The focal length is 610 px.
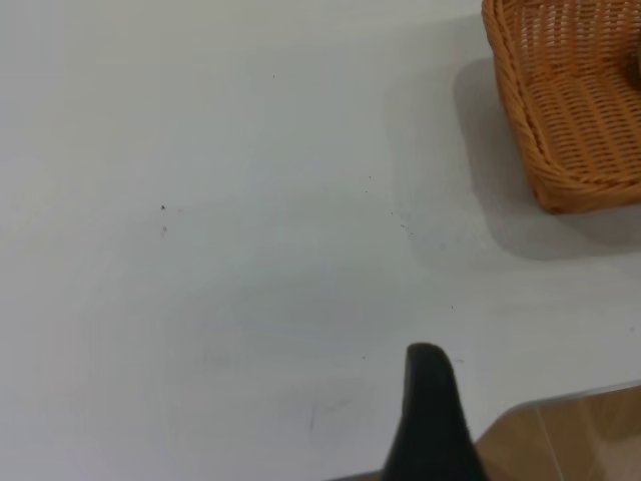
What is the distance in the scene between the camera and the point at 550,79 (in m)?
0.527

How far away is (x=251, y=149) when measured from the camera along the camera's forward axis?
51.5 cm

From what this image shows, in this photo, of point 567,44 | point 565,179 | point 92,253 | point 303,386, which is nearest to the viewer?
point 565,179

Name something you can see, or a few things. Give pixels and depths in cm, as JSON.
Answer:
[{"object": "basket", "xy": [576, 150], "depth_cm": 49.2}]

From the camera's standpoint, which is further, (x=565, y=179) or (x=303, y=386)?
(x=303, y=386)

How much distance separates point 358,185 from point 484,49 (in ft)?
0.616

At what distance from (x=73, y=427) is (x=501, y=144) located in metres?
0.387

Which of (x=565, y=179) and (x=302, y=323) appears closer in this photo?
(x=565, y=179)

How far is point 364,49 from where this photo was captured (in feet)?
1.858

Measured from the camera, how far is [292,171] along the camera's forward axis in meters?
0.504

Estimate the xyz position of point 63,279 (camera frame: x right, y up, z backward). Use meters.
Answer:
(-0.198, -0.023, -0.464)

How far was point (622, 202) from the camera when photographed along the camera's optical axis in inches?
16.20

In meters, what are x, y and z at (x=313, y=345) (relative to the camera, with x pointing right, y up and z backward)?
(-0.010, -0.069, -0.433)

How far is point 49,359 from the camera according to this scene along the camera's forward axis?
43.5cm

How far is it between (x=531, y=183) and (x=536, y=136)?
2.42 inches

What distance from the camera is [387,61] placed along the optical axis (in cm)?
55.8

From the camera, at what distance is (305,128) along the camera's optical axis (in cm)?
52.4

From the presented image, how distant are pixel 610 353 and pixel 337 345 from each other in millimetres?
188
